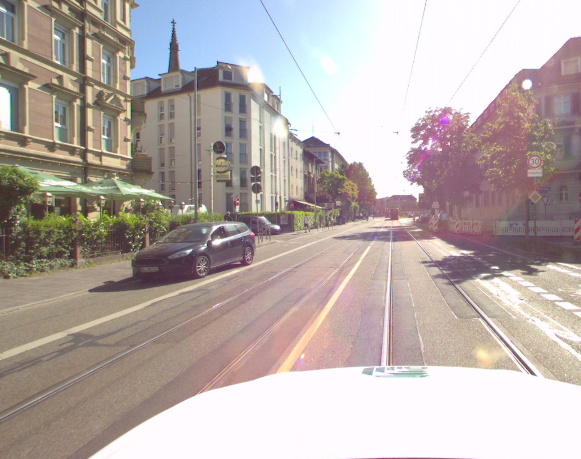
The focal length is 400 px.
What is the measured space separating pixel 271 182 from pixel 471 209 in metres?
26.5

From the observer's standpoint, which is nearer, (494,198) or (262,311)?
(262,311)

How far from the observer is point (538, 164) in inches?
575

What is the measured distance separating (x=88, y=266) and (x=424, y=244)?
13.4 m

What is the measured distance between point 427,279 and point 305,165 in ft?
221

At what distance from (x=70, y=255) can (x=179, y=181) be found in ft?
118

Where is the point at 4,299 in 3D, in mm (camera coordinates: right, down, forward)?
(-5563, 1379, 10002)

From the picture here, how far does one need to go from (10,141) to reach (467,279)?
63.6ft

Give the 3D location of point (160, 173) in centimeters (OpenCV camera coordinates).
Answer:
(-1407, -642, 5146)

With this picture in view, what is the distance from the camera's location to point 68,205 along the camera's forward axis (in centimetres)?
2301

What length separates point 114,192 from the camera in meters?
19.7

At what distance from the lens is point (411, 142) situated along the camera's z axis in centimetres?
4242

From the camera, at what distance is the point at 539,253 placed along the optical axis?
532 inches

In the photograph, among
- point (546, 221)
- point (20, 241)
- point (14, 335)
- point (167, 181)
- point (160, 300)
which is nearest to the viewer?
point (14, 335)

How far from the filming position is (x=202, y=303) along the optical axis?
813 cm

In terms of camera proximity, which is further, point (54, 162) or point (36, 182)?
point (54, 162)

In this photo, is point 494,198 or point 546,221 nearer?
point 546,221

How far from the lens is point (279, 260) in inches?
597

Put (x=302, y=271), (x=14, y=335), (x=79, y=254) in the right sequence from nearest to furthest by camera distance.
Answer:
(x=14, y=335), (x=302, y=271), (x=79, y=254)

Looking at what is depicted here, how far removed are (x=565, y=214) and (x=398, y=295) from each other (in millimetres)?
26451

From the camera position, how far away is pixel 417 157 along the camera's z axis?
38044 mm

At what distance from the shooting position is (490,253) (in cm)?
1411

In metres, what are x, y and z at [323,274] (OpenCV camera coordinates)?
(0.95, 1.17, 10.77)
